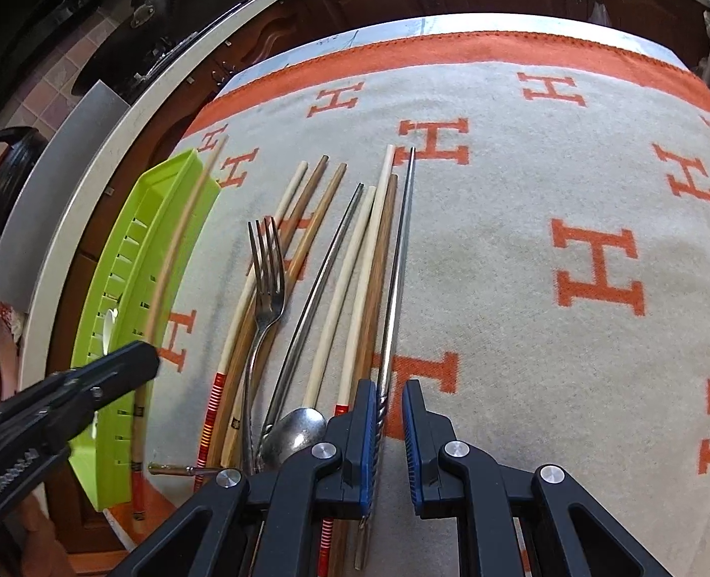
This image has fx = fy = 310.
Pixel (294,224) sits 18.7 cm from the camera.
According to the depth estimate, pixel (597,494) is 7.5 cm from the camera.
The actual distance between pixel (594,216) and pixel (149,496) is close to 35.4 cm.
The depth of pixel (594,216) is 11.8 cm.
